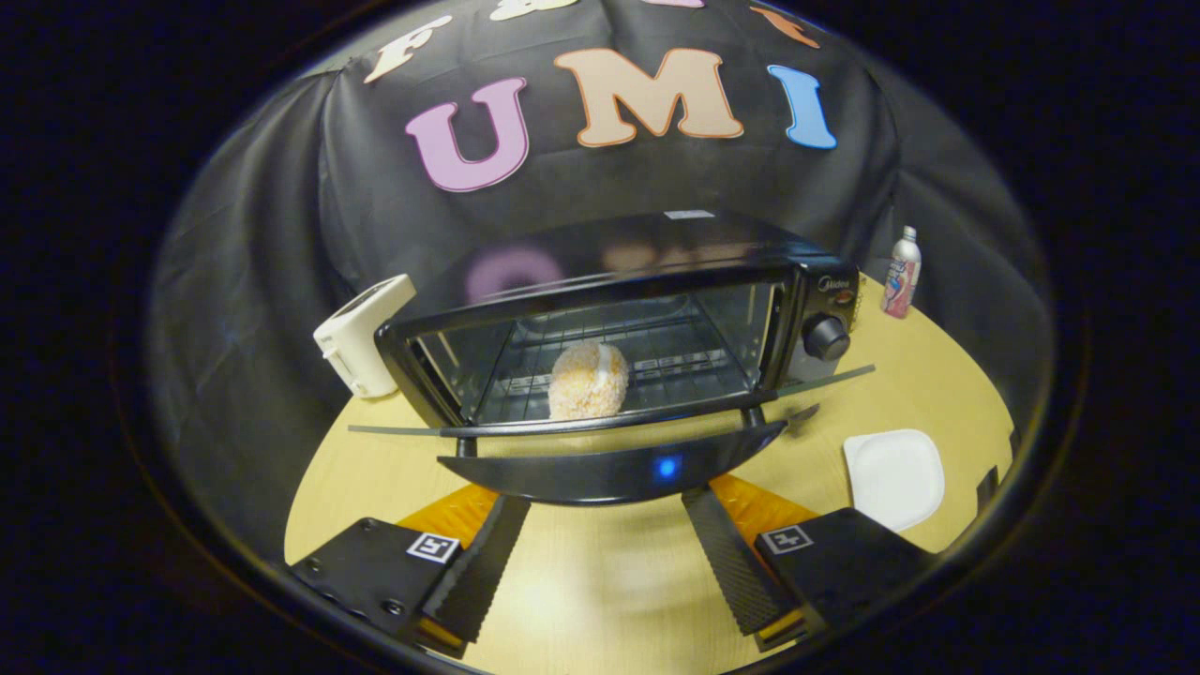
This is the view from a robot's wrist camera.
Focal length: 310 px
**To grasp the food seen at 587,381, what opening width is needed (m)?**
Approximately 0.055 m

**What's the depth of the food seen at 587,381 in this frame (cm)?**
Approximately 20.4 cm

